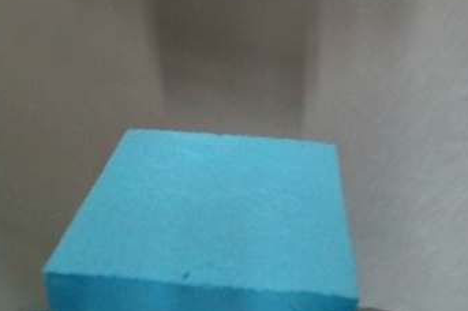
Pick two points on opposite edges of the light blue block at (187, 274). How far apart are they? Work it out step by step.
True span ≈ 5.8 cm
Opposite edges: (45, 274), (355, 274)
Span in pixels = 355 - 45 = 310 px
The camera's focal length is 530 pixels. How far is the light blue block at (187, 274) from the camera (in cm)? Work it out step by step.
Depth = focal length * true span / span in pixels = 530 * 5.8 / 310 = 9.9 cm
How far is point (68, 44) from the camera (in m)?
0.23
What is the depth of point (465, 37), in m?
0.19
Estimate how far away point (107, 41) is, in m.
0.23
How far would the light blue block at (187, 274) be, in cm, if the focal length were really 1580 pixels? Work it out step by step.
Depth = focal length * true span / span in pixels = 1580 * 5.8 / 310 = 29.6 cm
